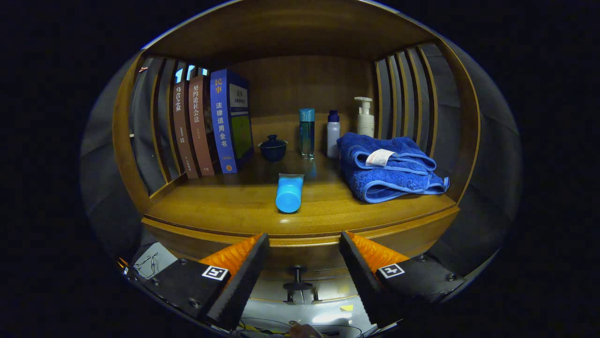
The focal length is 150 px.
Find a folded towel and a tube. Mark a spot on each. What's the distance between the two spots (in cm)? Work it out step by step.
Folded towel: pixel (389, 174), depth ≈ 17.8 cm
Tube: pixel (289, 192), depth ≈ 16.4 cm
Gap across the image ≈ 12.8 cm
Depth gap = 17.8 − 16.4 = 1.4 cm
Distance = √(gap across the image² + depth gap²) = √(12.8² + 1.4²) = 12.9 cm
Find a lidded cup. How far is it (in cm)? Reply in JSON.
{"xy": [273, 148], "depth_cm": 33.7}
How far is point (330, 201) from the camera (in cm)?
20.1
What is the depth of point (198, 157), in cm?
27.5
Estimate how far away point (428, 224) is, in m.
0.13
